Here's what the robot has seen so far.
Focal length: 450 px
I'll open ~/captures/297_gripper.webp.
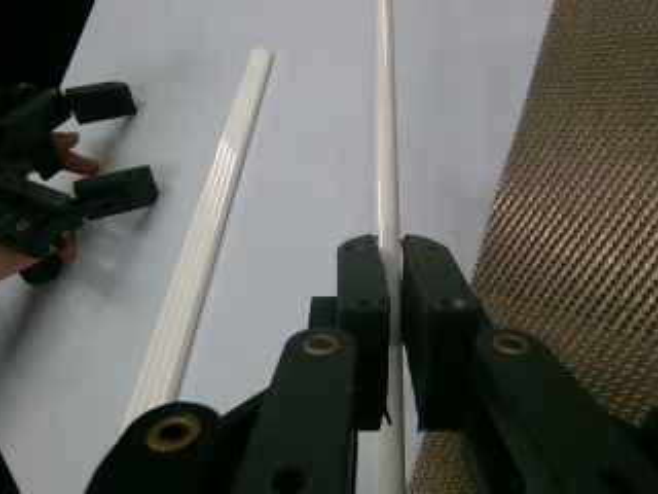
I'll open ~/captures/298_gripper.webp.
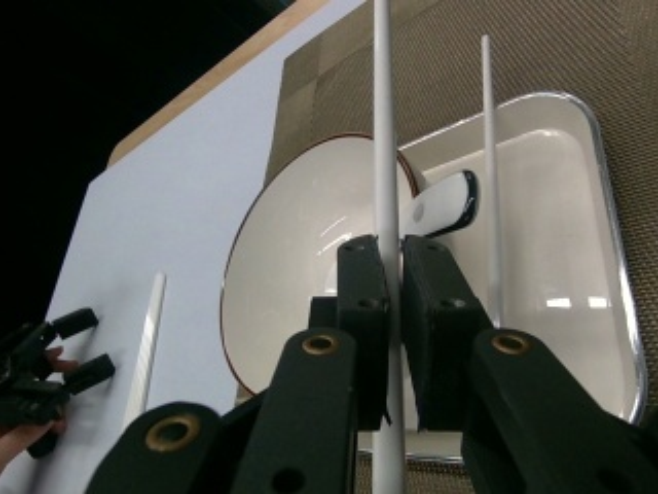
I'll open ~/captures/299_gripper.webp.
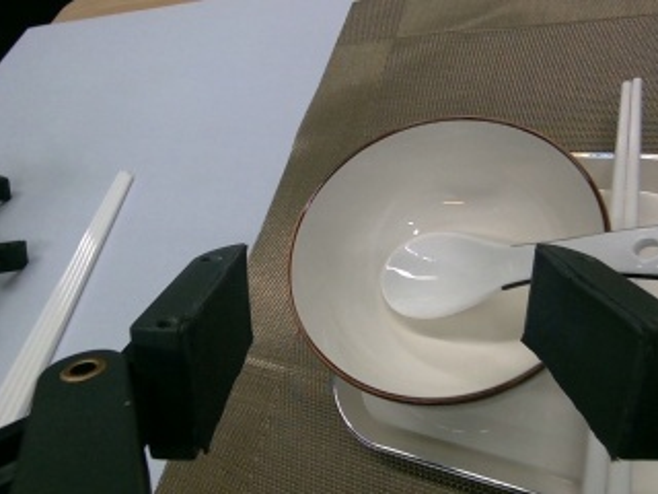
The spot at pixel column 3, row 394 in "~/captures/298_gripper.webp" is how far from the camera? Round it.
40 centimeters

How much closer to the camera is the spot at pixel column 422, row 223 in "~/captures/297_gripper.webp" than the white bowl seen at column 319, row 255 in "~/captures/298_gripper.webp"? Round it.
9 centimeters

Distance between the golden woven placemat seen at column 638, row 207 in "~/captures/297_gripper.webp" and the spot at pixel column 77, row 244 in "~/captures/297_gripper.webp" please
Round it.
34 centimeters

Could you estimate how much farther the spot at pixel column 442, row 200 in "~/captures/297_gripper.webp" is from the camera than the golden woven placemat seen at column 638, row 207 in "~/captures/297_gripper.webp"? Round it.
4 centimeters

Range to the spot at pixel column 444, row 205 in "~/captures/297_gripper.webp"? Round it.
14 centimeters

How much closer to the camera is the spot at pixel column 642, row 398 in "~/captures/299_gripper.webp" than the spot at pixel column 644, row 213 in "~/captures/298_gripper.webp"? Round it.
10 centimeters

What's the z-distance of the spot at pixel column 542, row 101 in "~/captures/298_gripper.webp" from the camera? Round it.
19 centimeters

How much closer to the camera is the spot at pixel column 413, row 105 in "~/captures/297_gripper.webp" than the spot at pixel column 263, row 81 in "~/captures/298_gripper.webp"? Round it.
26 centimeters

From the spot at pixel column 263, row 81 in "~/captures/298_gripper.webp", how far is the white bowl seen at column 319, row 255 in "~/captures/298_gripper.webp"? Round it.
25 centimeters

